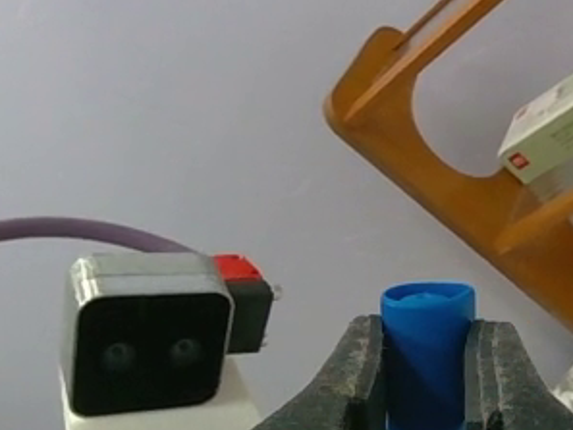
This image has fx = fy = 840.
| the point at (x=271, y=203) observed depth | 691mm |
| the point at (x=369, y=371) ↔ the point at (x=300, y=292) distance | 593mm |
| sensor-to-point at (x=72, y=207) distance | 689mm |
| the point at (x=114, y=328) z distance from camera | 238mm |
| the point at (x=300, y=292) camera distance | 705mm |
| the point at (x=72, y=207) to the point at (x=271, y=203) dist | 148mm |
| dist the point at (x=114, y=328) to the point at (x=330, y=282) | 475mm |
